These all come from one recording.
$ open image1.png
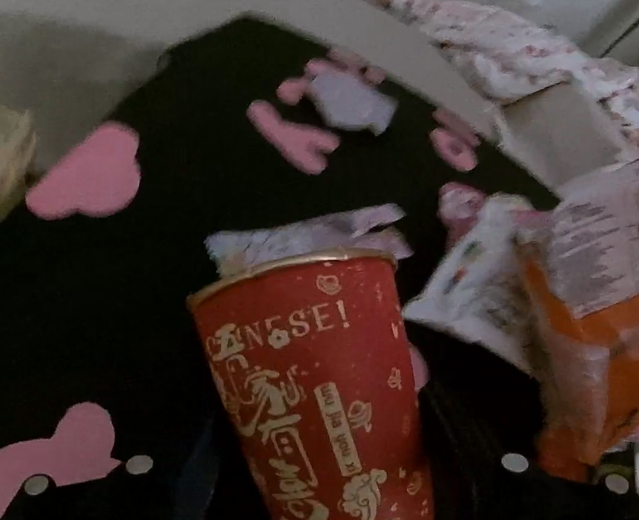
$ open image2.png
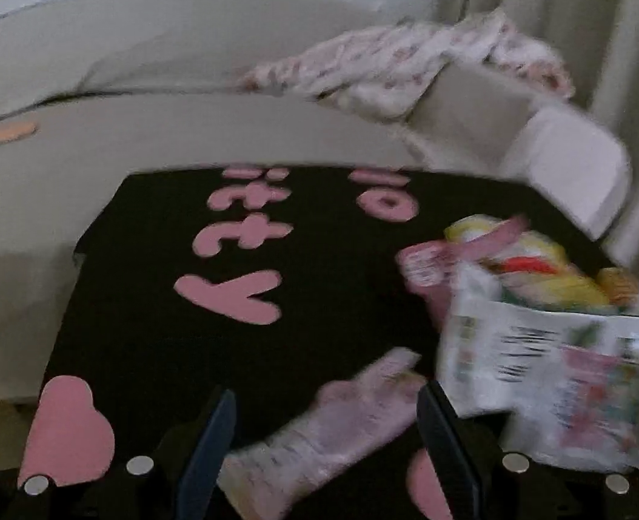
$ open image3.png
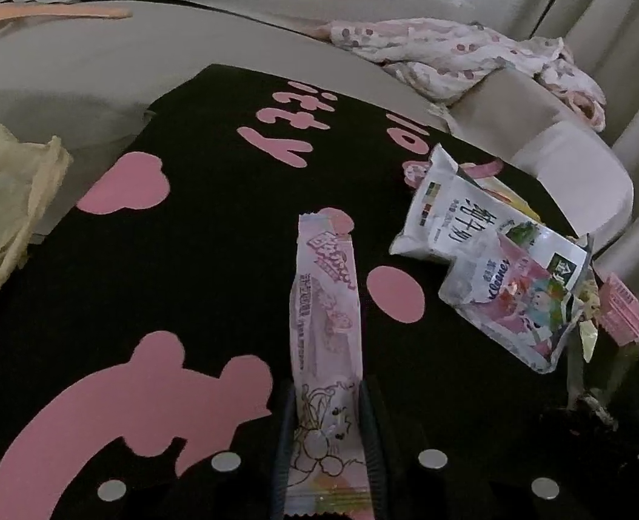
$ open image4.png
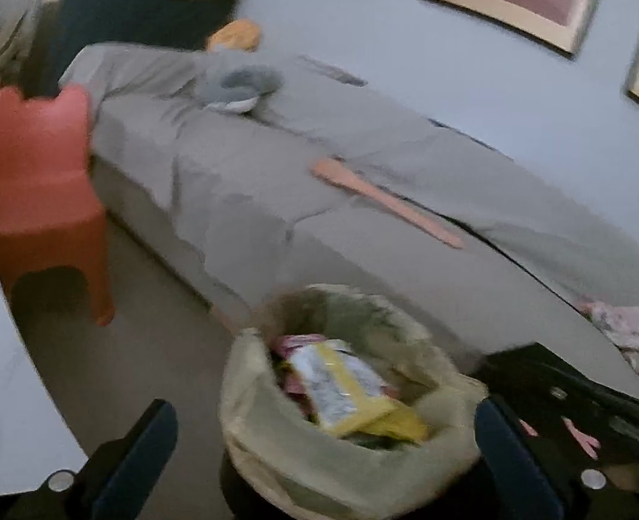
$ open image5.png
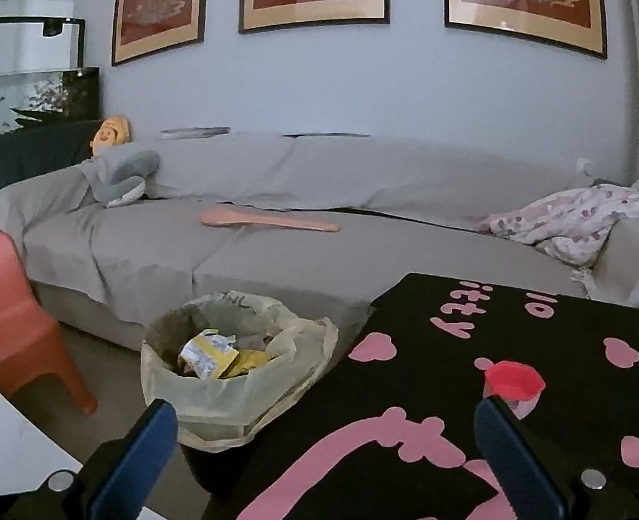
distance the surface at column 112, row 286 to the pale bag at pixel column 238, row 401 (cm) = 87.6
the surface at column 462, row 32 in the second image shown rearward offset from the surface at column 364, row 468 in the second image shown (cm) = 56.0
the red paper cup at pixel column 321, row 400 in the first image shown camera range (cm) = 8.4
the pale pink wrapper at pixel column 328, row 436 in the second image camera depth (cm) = 16.1
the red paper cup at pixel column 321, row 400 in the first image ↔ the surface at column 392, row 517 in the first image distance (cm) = 4.1
